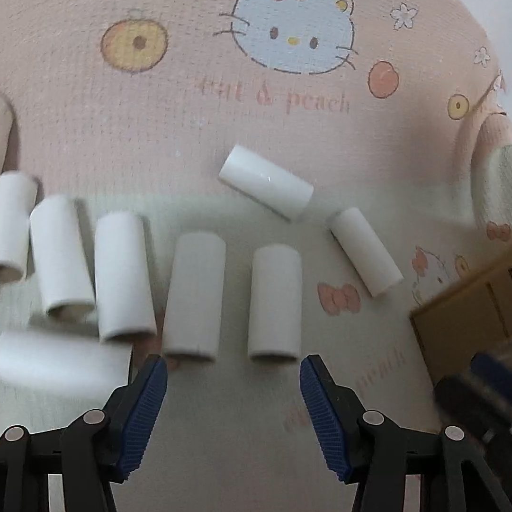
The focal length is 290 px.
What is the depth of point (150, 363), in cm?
10.8
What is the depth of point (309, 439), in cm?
20.8
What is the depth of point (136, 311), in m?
0.19
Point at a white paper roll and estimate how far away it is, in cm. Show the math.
Pixel: (195, 294)
Edge pixels: (168, 292), (222, 297)
Size in pixels = sqrt((222 - 168)^2 + (297 - 292)^2) = 54 px
Physical size ≈ 4.0 cm
Depth = focal length * physical size / size in pixels = 290 * 4.0 / 54 = 21.5 cm
